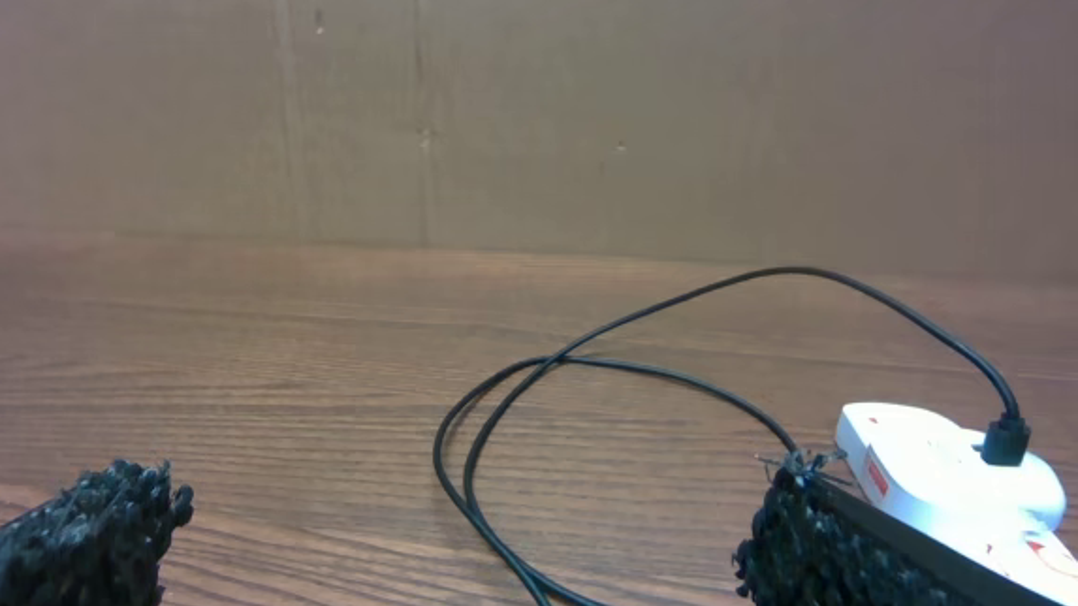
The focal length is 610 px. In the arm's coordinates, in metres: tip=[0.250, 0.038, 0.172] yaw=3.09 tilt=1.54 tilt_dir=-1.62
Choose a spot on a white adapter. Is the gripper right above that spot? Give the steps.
White adapter: pixel (984, 507)
Spot straight below the gripper: below the picture
Offset right in the picture ≈ 0.214 m
Offset up in the picture ≈ 0.118 m
Picture right, in the arm's axes = (cos(yaw), sin(yaw)) = (cos(3.09), sin(3.09)) = (-0.999, 0.052)
Picture up, in the arm's axes = (-sin(yaw), cos(yaw)) = (-0.052, -0.999)
Move = offset right * picture right + offset up * picture up = 0.214 * (-0.999, 0.052) + 0.118 * (-0.052, -0.999) = (-0.220, -0.107) m
Target = tip + move = (0.250, 0.038) + (-0.220, -0.107) = (0.030, -0.069) m
Length of the move = sqrt((-0.220)^2 + (-0.107)^2) = 0.245 m
Lined up (within 0.02 m)? 0.245 >= 0.02, so no
